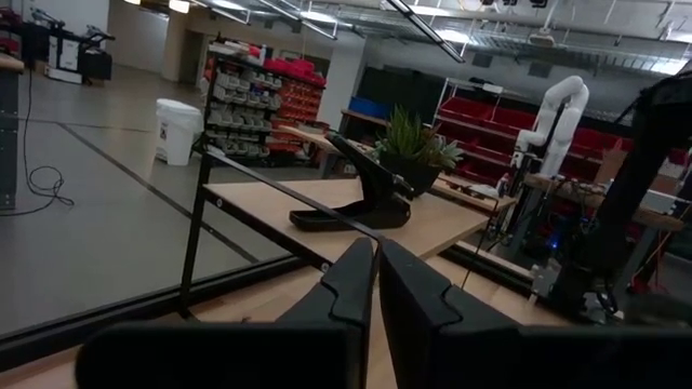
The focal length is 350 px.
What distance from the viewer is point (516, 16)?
12.103ft

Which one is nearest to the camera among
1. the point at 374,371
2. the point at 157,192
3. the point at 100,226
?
the point at 374,371

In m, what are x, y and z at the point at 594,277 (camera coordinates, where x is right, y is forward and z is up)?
(0.446, 0.629, -0.144)

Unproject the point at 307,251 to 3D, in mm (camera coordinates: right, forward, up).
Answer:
(-32, 271, -41)

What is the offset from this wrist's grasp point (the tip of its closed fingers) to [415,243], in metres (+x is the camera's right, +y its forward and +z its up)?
(0.058, 0.247, -0.028)

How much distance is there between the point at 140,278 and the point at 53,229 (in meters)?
0.60

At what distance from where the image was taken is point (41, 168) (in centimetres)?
236.9

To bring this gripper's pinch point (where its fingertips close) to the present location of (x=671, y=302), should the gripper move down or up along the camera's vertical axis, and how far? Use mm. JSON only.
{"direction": "down", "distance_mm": 71}

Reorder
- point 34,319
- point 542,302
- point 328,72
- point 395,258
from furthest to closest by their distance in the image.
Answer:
1. point 328,72
2. point 34,319
3. point 542,302
4. point 395,258

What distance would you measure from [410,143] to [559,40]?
4.27 m

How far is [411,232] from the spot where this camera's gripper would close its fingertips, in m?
0.28

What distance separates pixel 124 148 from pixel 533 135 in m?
3.41

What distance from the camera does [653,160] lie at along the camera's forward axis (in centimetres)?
54.8

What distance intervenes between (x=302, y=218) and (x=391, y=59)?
4594mm

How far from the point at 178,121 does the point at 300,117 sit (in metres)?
1.58

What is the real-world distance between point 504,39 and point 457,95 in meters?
0.80

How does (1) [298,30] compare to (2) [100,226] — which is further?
(1) [298,30]

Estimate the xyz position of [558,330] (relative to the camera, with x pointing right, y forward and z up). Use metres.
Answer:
(0.021, 0.035, -0.013)

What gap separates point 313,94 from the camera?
14.051 ft

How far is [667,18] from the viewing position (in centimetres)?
321.1

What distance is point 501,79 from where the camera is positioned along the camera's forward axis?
426.8 centimetres

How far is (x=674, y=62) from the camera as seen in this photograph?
11.921 ft

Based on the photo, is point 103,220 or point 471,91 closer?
point 103,220

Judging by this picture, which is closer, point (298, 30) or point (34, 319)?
point (34, 319)

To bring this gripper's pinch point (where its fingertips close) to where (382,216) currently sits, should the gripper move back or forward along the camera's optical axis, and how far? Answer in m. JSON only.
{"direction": "forward", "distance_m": 0.249}

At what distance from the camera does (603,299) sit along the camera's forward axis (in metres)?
0.63

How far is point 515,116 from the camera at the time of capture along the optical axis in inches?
137.74
